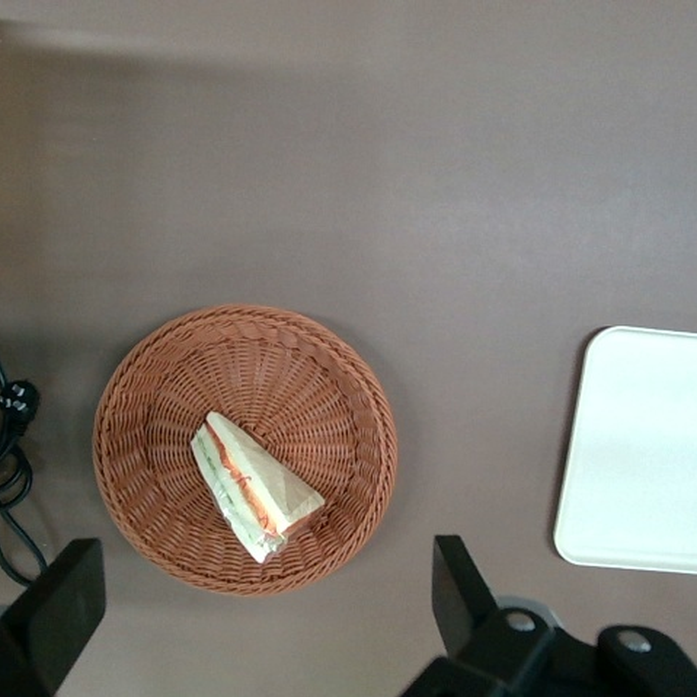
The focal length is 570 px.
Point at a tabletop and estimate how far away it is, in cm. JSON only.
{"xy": [454, 175], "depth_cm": 55.4}
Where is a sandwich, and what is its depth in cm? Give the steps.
Pixel: (253, 488)
Opposite edges: (220, 508), (269, 455)
Apparent size = sqrt((269 - 220)^2 + (508 - 455)^2) = 72 px
True size ≈ 6.7 cm
Distance from the camera = focal length * true size / apparent size = 570 * 6.7 / 72 = 53.0 cm
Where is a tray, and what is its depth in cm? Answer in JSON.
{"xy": [687, 453], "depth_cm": 60.1}
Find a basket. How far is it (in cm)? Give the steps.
Pixel: (165, 422)
Opposite edges: (93, 450), (396, 450)
Apparent size = 396 - 93 = 303 px
True size ≈ 28.9 cm
Distance from the camera = focal length * true size / apparent size = 570 * 28.9 / 303 = 54.4 cm
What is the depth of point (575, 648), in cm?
10.5
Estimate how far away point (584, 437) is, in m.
0.596
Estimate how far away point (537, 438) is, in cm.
60.0
